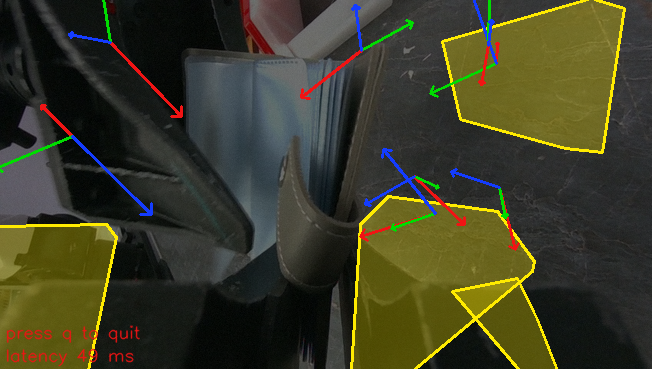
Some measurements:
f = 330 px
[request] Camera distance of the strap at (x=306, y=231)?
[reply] approx. 7.8 centimeters
